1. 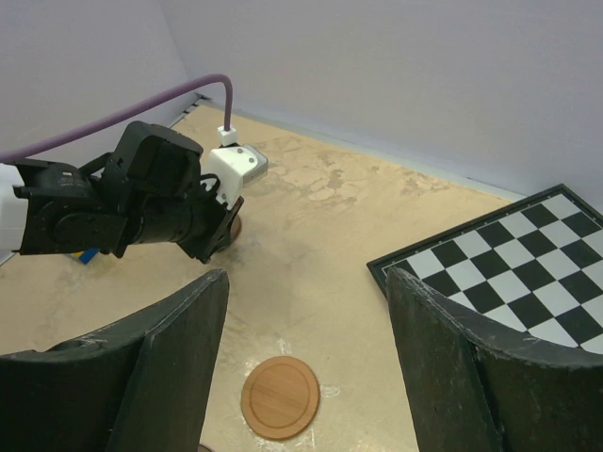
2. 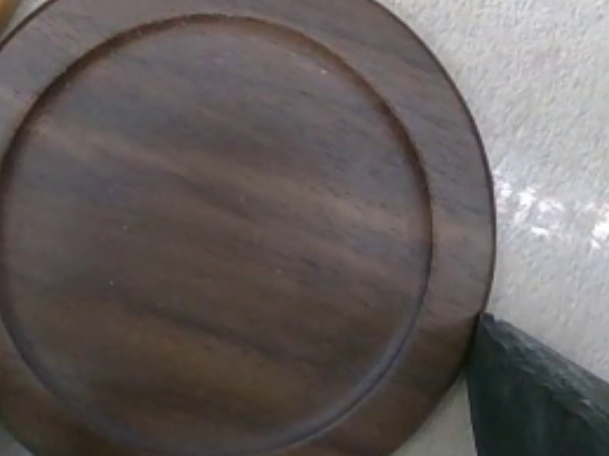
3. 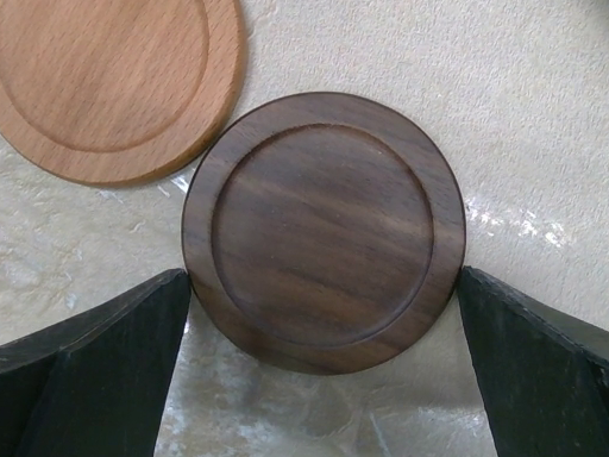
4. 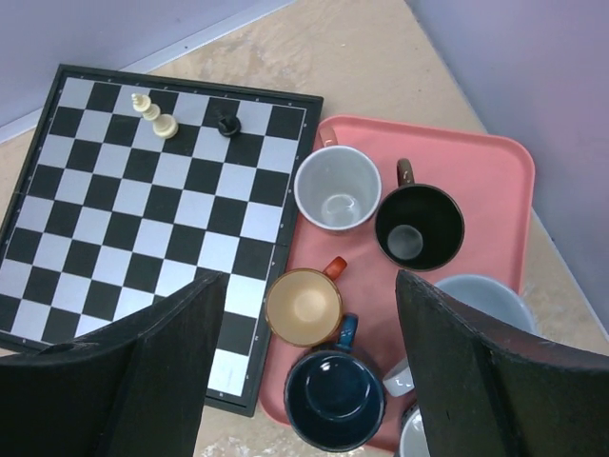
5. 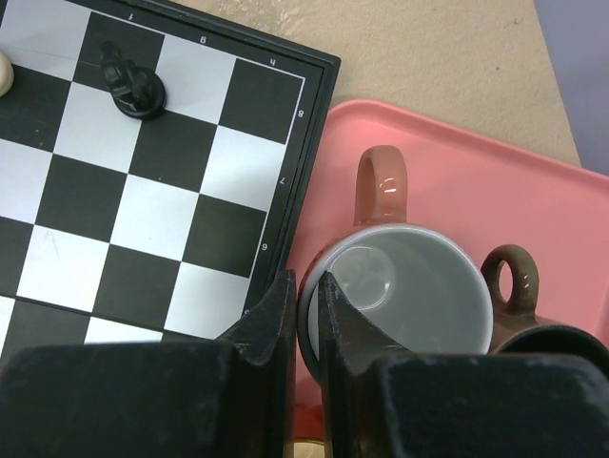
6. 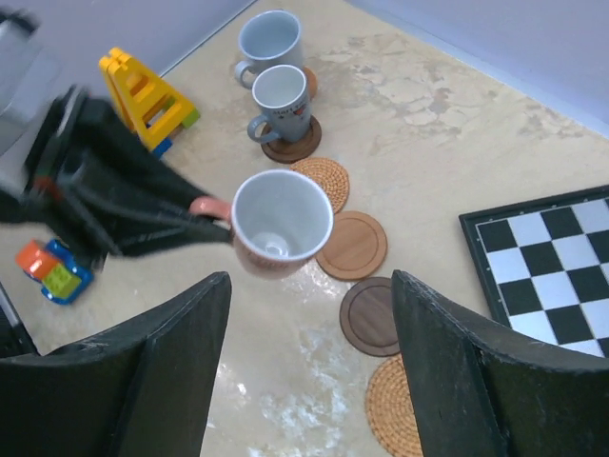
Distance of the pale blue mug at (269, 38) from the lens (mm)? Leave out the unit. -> 520
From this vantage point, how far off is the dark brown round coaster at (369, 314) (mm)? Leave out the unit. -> 423
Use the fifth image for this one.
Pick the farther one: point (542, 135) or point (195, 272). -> point (542, 135)
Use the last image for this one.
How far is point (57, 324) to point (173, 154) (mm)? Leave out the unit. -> 285
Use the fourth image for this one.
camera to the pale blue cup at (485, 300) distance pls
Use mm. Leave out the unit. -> 278
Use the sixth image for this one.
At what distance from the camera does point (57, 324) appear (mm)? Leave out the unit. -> 492
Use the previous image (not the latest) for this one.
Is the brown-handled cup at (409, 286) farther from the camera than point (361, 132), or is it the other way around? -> point (361, 132)
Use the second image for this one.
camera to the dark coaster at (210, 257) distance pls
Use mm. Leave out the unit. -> 146
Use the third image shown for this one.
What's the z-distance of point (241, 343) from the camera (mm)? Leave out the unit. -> 151
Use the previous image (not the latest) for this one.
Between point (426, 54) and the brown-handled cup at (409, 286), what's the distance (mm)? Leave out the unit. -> 140
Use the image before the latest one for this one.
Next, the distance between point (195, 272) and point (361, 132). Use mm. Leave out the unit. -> 118
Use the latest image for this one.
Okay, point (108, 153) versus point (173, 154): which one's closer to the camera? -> point (108, 153)
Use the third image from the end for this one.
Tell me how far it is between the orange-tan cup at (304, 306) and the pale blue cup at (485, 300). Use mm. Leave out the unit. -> 143
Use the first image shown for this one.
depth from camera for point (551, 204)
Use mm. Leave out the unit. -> 511
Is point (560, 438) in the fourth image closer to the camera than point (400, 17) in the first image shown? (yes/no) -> Yes.
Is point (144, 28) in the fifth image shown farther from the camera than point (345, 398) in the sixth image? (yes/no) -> No.
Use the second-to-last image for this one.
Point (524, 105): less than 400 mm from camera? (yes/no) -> Yes.
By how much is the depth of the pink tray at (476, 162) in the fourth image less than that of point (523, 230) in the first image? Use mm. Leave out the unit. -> 121
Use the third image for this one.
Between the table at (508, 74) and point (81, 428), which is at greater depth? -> table at (508, 74)
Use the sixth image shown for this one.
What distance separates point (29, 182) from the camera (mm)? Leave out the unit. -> 190
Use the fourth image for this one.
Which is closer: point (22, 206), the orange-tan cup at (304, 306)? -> orange-tan cup at (304, 306)
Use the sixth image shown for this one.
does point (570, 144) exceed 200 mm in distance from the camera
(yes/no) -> Yes.
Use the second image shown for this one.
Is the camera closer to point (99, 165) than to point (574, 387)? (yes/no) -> No.
